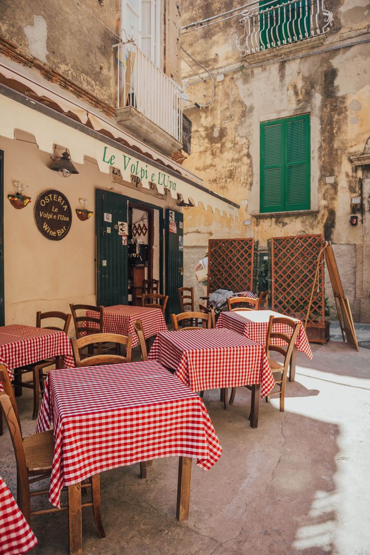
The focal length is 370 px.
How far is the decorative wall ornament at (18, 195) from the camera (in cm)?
460.2
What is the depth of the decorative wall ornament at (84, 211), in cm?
571.9
